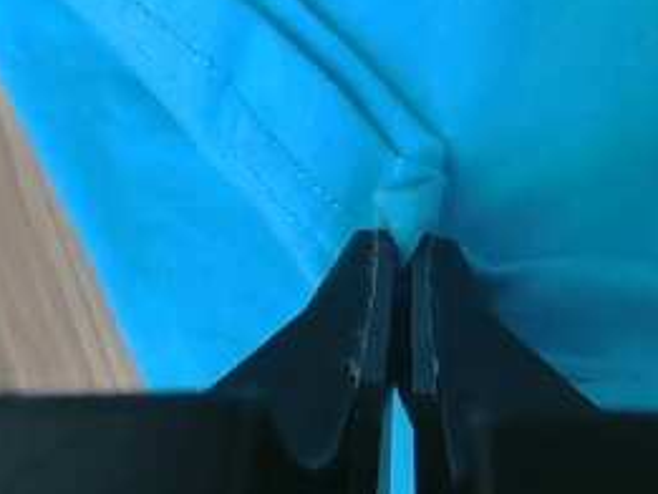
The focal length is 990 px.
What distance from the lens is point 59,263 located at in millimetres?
212

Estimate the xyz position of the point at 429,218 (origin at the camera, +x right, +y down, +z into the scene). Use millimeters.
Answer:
(16, -5, 159)

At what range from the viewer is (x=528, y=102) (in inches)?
6.13

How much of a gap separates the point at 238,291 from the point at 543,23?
0.075 meters

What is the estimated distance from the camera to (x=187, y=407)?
0.043m

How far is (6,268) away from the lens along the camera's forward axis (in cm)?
21.7

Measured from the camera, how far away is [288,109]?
0.169 meters

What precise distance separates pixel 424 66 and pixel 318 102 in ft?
0.062

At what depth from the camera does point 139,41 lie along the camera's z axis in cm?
18.2

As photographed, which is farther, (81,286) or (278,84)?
(81,286)

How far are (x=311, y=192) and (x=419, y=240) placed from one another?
1.16 inches

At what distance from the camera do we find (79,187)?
20.0cm

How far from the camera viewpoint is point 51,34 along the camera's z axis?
199 millimetres

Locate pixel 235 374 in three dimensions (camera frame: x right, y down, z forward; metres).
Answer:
(-0.009, 0.012, 0.096)

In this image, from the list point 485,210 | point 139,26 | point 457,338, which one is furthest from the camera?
point 139,26

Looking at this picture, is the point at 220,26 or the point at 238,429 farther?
the point at 220,26

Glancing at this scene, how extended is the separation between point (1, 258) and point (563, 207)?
0.405 feet

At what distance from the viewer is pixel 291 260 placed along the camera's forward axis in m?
0.179

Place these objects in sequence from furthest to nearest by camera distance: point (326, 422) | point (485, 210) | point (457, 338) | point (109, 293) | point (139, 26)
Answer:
1. point (109, 293)
2. point (139, 26)
3. point (485, 210)
4. point (457, 338)
5. point (326, 422)

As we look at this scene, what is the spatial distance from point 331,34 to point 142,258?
59 millimetres

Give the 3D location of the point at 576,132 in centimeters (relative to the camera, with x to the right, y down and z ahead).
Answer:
(3.9, -1.8, 15.4)

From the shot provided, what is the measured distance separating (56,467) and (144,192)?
159 mm

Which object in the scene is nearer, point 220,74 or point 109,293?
point 220,74
